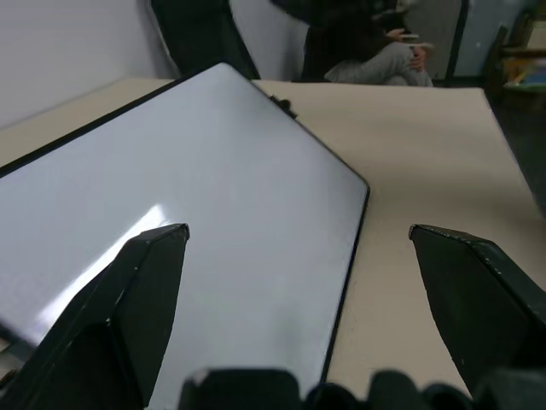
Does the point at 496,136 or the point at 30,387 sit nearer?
the point at 30,387

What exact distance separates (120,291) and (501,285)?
7.2cm

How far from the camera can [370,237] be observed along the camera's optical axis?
0.303 meters

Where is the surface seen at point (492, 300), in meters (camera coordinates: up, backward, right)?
(-0.018, -0.066, 0.044)

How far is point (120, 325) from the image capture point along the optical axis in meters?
0.060

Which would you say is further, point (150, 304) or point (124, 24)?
point (124, 24)

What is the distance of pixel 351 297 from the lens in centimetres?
25.3

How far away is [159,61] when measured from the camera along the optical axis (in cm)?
91.4

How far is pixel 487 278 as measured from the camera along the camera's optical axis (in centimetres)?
6.8

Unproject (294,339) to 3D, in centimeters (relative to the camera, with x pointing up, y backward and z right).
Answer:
(-8.4, -21.3, 1.3)

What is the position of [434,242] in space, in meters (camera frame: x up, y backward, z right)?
(-0.010, -0.092, 0.044)

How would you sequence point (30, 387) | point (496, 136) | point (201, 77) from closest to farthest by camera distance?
point (30, 387) → point (201, 77) → point (496, 136)

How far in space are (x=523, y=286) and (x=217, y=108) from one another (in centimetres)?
27.3

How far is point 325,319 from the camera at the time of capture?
0.768ft

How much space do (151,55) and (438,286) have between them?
98.4cm

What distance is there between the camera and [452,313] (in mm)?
81

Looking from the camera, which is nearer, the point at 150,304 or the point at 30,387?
the point at 30,387

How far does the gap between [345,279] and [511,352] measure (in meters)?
0.204

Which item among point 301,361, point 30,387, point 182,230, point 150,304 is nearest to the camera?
point 30,387

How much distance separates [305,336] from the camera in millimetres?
218

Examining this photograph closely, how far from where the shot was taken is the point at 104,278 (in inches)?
2.62

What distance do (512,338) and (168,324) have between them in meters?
0.075

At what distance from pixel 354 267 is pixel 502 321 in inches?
8.41
